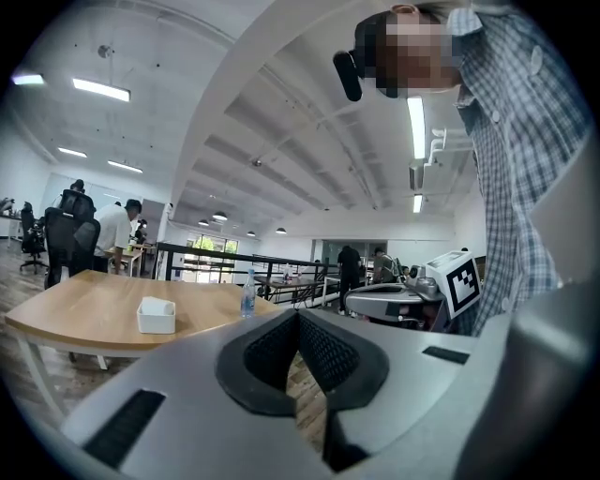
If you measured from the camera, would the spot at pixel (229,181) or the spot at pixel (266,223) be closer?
Weighing the spot at pixel (229,181) against the spot at pixel (266,223) for camera distance, the nearer is the spot at pixel (229,181).
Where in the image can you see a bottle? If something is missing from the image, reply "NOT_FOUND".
(247,296)
